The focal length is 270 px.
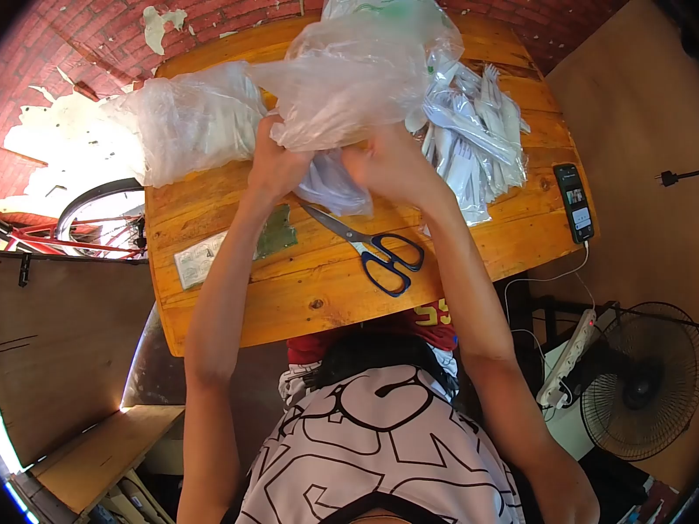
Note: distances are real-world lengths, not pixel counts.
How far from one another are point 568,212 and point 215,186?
24.63 inches

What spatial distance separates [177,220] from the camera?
13.81 inches

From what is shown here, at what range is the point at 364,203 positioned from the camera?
0.317 m

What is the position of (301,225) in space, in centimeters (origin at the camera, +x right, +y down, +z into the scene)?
(-6.5, -5.0, 36.2)

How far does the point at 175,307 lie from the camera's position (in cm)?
34.7

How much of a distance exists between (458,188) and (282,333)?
319 millimetres

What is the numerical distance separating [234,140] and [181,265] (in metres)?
0.195

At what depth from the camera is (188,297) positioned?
350 mm

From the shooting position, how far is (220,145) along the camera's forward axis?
33.0 cm

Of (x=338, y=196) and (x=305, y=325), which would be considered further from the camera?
(x=305, y=325)

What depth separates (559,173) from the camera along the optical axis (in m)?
0.383

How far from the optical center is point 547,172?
392mm

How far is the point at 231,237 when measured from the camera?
0.286m

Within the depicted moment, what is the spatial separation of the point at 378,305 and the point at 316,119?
0.259 m

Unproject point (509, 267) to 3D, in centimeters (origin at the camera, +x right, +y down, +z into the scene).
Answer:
(25.8, 1.0, 37.8)

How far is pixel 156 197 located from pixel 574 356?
99.1 centimetres

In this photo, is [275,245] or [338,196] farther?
[275,245]

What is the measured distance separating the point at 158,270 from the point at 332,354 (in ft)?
1.075

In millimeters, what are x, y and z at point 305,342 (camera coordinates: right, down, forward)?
(-78, 145, 464)

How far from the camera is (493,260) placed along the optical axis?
14.96 inches
